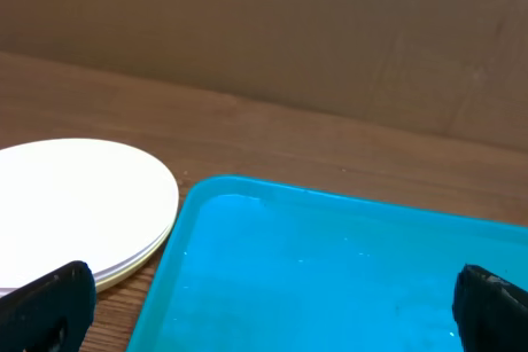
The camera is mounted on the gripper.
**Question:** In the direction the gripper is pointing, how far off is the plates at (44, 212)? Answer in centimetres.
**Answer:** Roughly 18.8 centimetres.

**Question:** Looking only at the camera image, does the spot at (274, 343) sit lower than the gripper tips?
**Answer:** Yes.

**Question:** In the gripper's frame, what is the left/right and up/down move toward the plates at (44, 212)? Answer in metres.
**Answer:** Go 0.196 metres to the left and 0.114 metres down.

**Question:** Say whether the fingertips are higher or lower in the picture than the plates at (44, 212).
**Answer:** In the picture, the fingertips appear lower than the plates at (44, 212).

